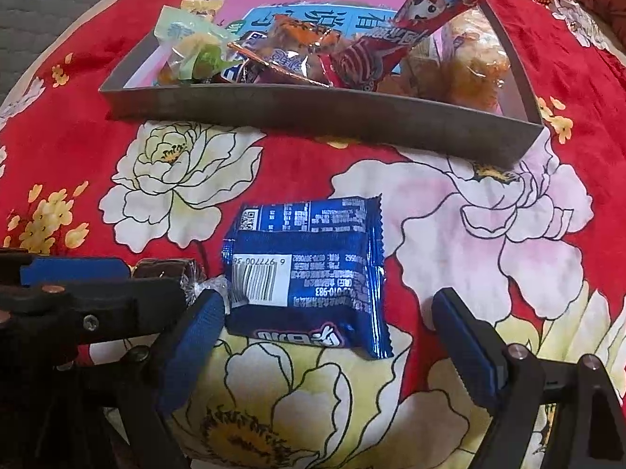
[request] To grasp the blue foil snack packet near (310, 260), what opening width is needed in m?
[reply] 0.062
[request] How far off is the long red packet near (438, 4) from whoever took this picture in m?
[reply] 0.100
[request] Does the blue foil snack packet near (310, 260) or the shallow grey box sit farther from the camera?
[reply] shallow grey box
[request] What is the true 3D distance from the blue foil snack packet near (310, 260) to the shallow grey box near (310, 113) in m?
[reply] 0.083
